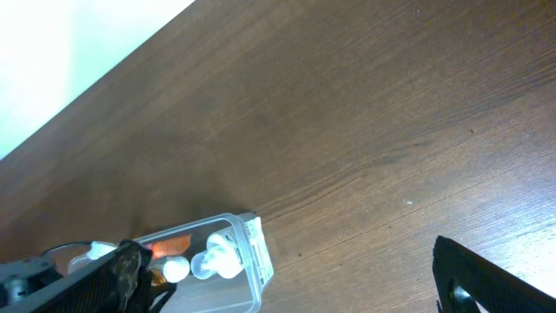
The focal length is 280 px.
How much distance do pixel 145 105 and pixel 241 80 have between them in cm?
20.5

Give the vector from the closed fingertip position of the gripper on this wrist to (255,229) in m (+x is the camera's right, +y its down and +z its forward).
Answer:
(-0.030, 0.078, 0.334)

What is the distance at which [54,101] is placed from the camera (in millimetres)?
588

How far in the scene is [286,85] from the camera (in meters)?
0.457

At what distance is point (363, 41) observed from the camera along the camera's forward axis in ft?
1.384

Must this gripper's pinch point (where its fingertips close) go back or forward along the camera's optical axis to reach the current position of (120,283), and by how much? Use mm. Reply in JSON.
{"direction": "back", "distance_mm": 17}

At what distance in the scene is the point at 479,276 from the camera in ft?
0.225

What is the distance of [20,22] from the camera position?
16.47 inches

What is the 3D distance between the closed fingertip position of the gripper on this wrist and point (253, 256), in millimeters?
299

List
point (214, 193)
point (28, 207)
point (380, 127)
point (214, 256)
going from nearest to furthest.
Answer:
point (214, 256)
point (380, 127)
point (214, 193)
point (28, 207)

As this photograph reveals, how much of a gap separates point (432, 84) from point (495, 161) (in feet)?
0.422

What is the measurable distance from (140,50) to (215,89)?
7.58 inches

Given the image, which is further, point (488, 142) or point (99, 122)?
point (99, 122)

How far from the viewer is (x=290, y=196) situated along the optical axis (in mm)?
446

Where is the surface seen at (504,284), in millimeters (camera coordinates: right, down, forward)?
(51, 29, 63)

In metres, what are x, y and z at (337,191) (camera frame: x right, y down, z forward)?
(0.093, 0.055, 0.424)

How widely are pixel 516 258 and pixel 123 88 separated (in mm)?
697

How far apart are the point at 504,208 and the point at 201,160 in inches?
17.80

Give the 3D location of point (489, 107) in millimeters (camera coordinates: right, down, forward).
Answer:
(282, -63, 367)

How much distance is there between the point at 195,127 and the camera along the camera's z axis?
50.7 cm

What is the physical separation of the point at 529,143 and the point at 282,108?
33.2 centimetres

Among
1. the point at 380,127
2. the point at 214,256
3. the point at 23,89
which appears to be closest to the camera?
the point at 214,256

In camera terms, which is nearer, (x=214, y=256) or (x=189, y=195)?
(x=214, y=256)

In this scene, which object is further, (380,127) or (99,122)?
(99,122)

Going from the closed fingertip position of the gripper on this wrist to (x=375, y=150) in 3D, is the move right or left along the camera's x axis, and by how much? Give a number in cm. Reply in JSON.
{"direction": "right", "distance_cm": 14.6}

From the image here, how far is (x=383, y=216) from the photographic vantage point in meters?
0.402

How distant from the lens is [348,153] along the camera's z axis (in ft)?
1.382
